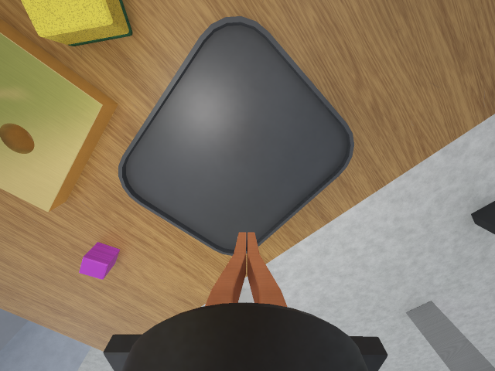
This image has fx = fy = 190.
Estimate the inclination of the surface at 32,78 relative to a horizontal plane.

about 0 deg

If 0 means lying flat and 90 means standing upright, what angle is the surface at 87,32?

about 88 deg

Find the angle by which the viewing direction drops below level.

about 65 deg

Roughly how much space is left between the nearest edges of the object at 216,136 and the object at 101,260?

about 9.8 cm

